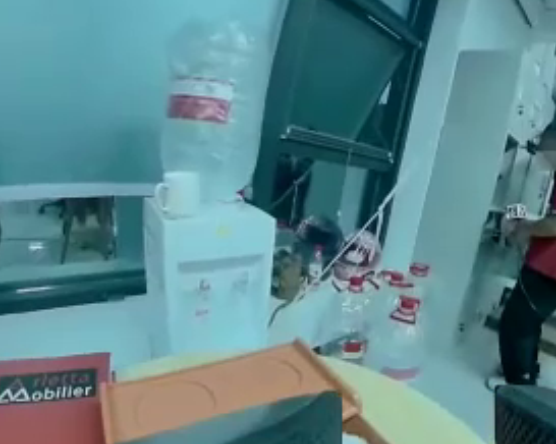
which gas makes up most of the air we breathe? nitrogen
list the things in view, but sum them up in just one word furnishings
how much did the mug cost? i can't tell the price of the mug from a photo.
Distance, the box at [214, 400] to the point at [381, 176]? about 1.86 m
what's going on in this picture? a room with a white water dispenser by a window, an orange tray on a table in front, and a person partly in view on the right.
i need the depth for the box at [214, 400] about 0.31 m
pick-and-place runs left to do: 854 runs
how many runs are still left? 854 runs
